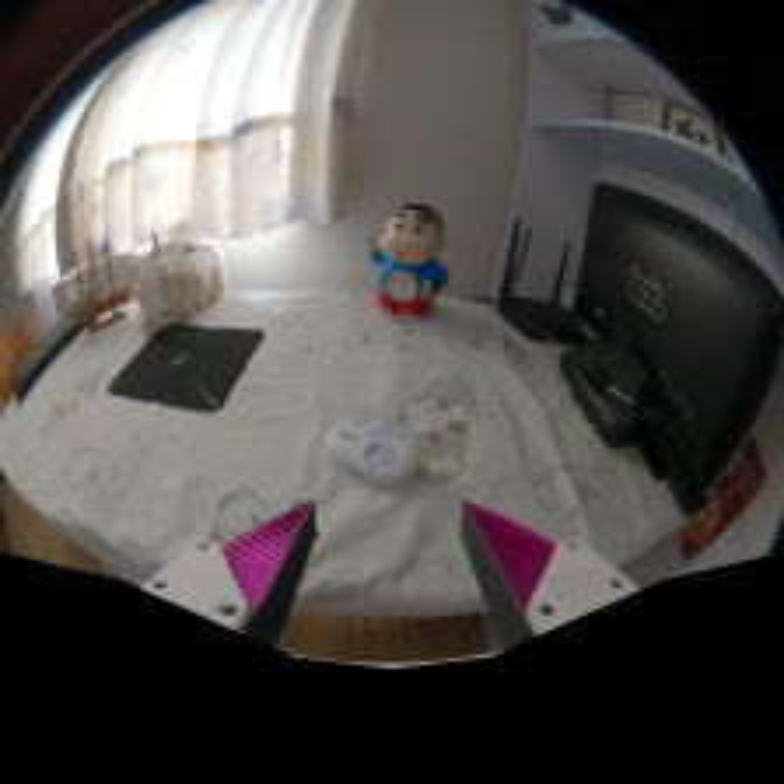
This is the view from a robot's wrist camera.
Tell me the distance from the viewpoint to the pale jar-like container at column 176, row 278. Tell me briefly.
The pale jar-like container at column 176, row 278 has a depth from the camera of 45.4cm.

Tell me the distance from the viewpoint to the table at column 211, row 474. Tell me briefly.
The table at column 211, row 474 has a depth from the camera of 28.3cm.

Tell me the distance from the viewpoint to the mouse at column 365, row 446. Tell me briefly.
The mouse at column 365, row 446 has a depth from the camera of 31.9cm.

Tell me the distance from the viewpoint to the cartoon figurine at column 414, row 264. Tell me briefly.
The cartoon figurine at column 414, row 264 has a depth from the camera of 51.1cm.

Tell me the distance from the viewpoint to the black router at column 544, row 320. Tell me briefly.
The black router at column 544, row 320 has a depth from the camera of 61.0cm.

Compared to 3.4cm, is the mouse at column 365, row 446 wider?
yep

